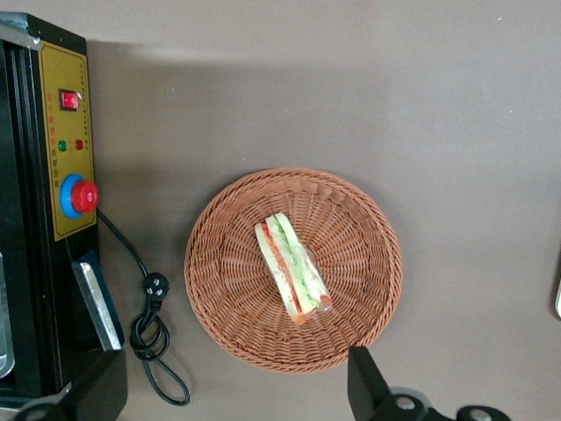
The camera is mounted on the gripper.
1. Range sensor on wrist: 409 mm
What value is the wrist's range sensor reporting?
409 mm
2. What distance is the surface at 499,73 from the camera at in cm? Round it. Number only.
51
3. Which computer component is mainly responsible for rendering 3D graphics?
The GPU (graphics processing unit)
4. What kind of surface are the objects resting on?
A plain, smooth grey surface
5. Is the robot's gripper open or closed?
Open
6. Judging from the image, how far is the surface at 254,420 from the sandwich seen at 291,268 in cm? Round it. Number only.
31
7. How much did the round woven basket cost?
Can't tell from the photo
